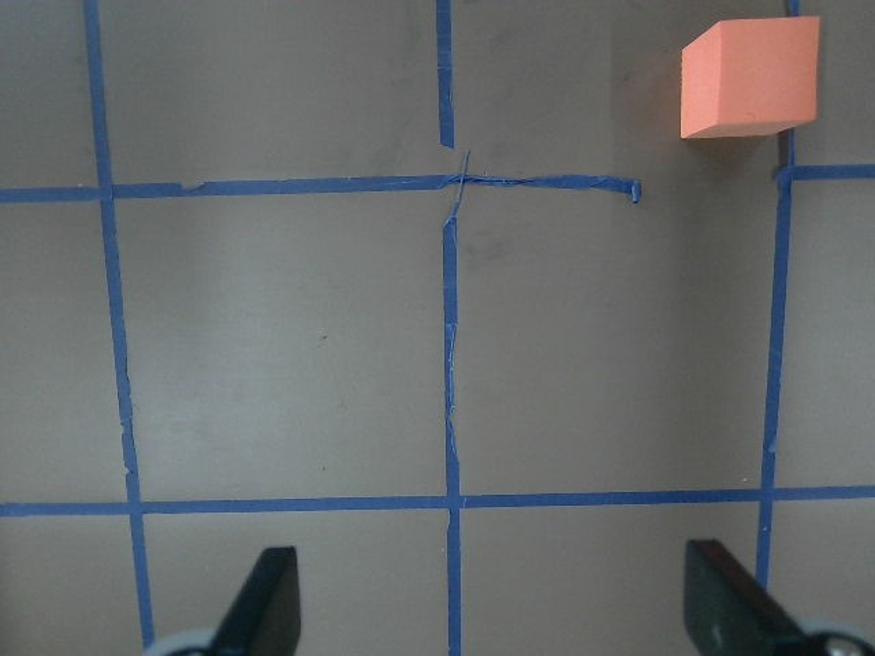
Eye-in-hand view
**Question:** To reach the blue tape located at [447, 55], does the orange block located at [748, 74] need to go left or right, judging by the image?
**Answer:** left

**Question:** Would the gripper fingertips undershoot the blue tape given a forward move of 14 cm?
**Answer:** yes

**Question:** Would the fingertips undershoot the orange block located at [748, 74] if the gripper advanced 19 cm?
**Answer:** yes

